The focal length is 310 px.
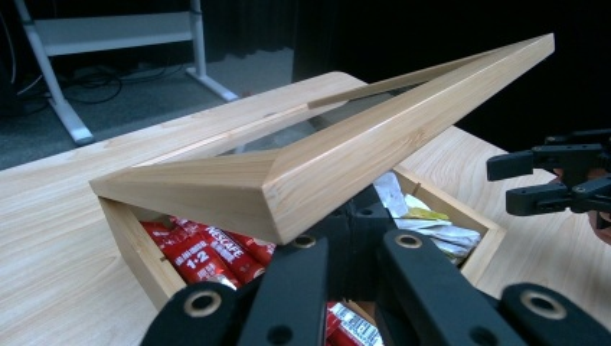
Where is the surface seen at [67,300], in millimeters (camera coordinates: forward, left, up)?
(238, 183, -98)

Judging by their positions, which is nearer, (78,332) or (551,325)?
(551,325)

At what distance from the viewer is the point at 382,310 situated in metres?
0.074

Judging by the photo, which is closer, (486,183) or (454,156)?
(486,183)

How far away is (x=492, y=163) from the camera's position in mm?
302

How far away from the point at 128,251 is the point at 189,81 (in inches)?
76.06

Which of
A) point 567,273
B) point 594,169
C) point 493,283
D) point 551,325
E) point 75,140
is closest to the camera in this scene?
point 551,325

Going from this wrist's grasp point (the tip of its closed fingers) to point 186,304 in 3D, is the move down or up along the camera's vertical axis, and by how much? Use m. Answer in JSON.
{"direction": "down", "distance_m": 0.016}

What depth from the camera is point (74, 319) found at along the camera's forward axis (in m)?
0.229

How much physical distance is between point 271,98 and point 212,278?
0.389 m

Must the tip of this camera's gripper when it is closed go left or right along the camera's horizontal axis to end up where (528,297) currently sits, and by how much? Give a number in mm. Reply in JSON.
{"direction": "right", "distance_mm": 30}

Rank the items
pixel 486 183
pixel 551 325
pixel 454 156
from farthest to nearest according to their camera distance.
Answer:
pixel 454 156 → pixel 486 183 → pixel 551 325

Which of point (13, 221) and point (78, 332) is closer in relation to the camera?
point (78, 332)

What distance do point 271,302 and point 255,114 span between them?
44.9 centimetres

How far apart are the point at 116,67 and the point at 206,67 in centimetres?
55.5

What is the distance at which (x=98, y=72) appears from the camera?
73.65 inches

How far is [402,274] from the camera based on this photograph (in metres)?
0.062

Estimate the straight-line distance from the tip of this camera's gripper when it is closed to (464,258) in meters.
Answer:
0.184

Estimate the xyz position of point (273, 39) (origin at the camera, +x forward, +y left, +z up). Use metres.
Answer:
(2.503, 0.262, 1.072)

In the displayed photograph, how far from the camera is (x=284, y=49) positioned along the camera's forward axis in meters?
2.625

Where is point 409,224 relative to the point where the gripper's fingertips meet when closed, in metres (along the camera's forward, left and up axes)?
(0.138, -0.074, -0.033)

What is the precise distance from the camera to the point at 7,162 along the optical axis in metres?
1.234

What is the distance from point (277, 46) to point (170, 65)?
88.9cm

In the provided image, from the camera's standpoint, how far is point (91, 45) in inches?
59.77

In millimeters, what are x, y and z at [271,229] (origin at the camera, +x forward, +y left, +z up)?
(69, 7, -12)

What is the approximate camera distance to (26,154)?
1.275 metres

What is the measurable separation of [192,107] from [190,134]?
1.415 m
